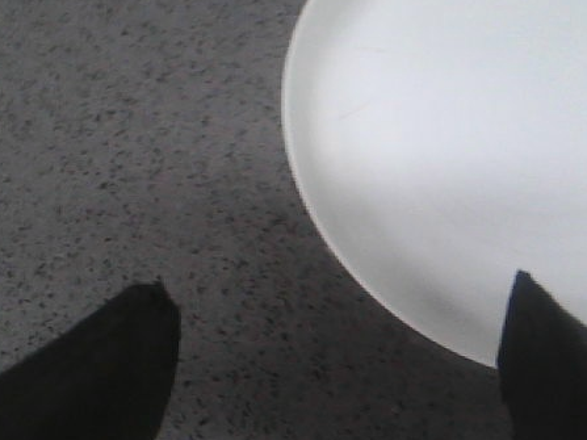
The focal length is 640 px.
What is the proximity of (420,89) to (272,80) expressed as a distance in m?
0.059

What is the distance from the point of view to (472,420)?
21.0 cm

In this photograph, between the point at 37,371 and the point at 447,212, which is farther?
the point at 447,212

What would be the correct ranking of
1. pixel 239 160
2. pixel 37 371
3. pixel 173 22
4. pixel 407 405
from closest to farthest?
pixel 37 371, pixel 407 405, pixel 239 160, pixel 173 22

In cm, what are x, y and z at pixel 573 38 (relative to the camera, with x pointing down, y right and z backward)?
(-7.0, 10.8, -24.0)

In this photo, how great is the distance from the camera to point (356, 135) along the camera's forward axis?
242 mm

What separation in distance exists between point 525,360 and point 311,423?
12.6 cm

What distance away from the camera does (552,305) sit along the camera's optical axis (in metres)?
0.099

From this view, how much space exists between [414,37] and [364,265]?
3.81 inches

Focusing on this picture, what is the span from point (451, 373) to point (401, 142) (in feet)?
0.278

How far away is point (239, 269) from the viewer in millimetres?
235

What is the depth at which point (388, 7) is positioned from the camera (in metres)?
0.256

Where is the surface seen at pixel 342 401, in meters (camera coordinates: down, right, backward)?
(0.060, 0.016, -0.218)

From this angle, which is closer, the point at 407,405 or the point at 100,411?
the point at 100,411

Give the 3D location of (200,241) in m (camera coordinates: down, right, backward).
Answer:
(0.008, -0.034, -0.240)

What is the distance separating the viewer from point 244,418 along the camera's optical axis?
221 millimetres

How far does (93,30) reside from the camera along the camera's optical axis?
271 millimetres

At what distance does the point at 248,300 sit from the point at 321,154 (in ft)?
0.194

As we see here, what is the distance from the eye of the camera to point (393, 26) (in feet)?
0.829

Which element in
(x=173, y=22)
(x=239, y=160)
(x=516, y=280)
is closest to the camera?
(x=516, y=280)

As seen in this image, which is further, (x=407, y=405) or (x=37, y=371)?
(x=407, y=405)

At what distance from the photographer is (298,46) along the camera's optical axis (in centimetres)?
23.3

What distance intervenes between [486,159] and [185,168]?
0.113 m
